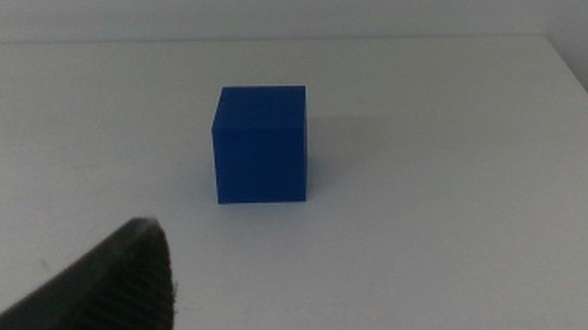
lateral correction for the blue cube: left
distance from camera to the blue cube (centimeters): 40.8
